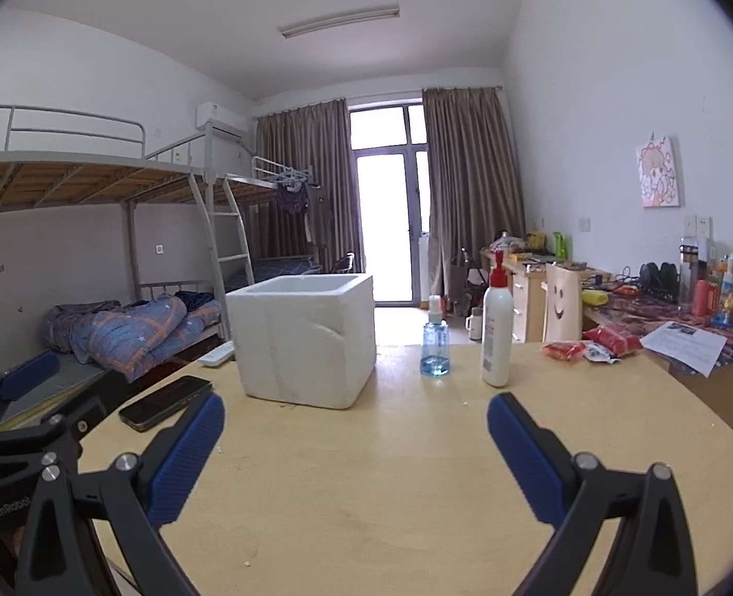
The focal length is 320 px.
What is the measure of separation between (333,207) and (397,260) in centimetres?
103.3

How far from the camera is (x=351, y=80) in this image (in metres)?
3.483

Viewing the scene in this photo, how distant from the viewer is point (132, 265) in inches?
84.38

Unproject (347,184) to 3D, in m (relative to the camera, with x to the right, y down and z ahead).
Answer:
(-0.230, -1.391, 3.710)

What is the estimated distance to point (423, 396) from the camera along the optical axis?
43.3cm

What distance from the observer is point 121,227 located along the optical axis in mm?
2013

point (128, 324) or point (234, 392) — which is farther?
point (128, 324)

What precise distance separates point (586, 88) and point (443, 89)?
2358 millimetres

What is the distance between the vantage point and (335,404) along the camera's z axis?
40.8 centimetres

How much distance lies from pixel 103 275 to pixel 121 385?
261.9cm

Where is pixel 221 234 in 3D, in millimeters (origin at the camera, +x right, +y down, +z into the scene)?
(-1685, -751, 3394)

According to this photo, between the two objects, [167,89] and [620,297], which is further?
[167,89]

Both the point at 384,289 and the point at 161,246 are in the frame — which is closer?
the point at 161,246

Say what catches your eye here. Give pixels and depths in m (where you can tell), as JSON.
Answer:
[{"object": "white pump bottle", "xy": [496, 333], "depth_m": 0.420}, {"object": "foam box", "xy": [305, 337], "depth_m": 0.395}, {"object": "blue spray bottle", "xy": [435, 344], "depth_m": 0.487}, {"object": "black phone", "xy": [165, 403], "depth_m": 0.390}, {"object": "cluttered desk", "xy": [691, 322]}]

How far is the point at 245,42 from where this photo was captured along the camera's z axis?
90.50 inches

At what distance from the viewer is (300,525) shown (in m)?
0.214

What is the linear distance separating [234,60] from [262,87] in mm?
817

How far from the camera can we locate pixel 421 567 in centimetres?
16.7
